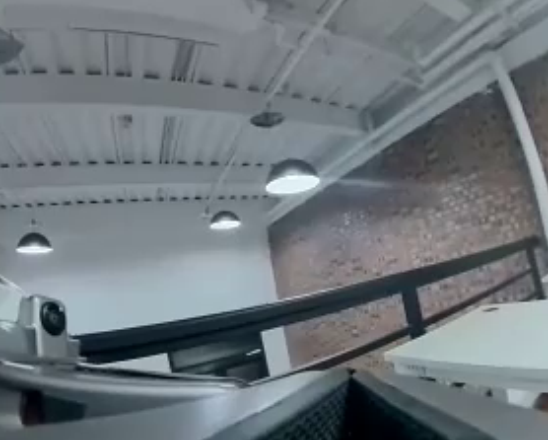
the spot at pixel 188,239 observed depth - 19 feet
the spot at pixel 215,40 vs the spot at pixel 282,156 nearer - the spot at pixel 215,40
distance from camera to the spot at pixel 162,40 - 7 feet
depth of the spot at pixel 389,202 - 10 feet
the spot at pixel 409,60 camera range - 7 feet
